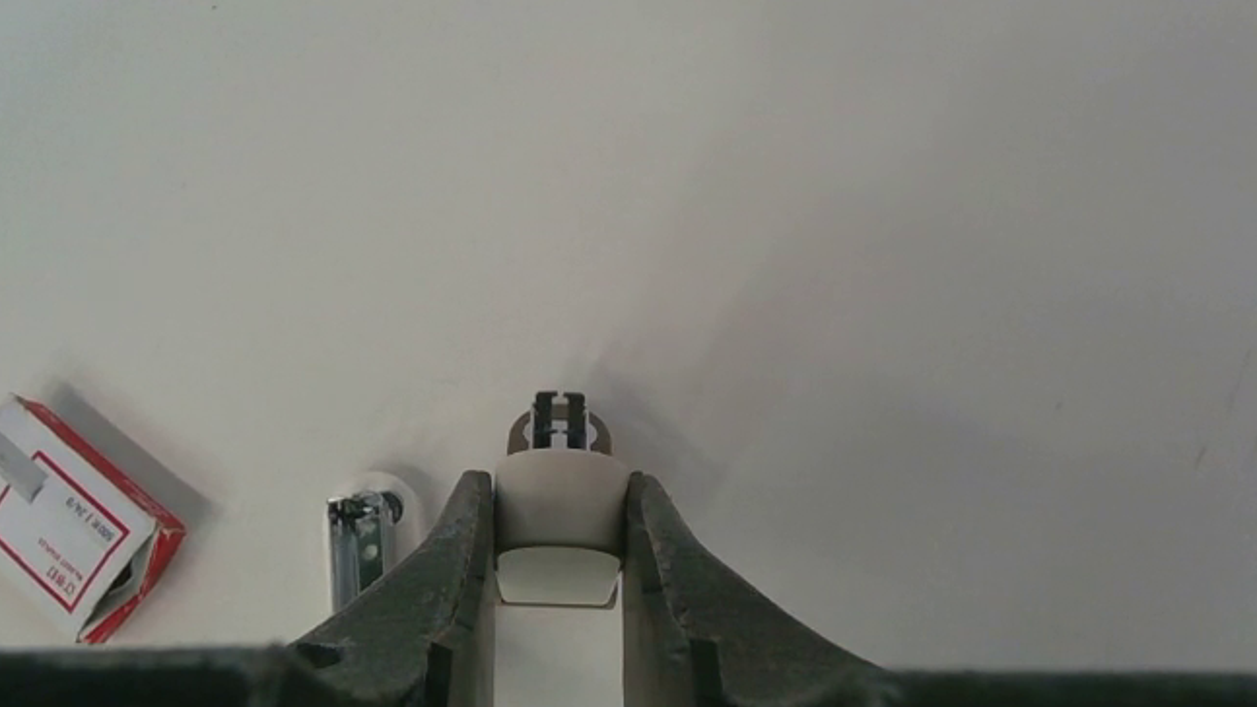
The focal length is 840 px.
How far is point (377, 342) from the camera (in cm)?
25.1
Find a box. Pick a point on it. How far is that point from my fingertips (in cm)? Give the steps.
Where the fingertips would meet: at (566, 491), depth ≈ 14.9 cm
Box: at (51, 511), depth ≈ 23.0 cm
Forward = object depth − fingertip depth = 23.0 − 14.9 = 8.1 cm
Right of the fingertips ≈ -14.4 cm
Down from the fingertips ≈ 1.5 cm
Total distance = √(forward² + right² + down²) = √(8.1² + (-14.4)² + 1.5²) = 16.6 cm
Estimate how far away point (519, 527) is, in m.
0.132
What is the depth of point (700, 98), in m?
0.268
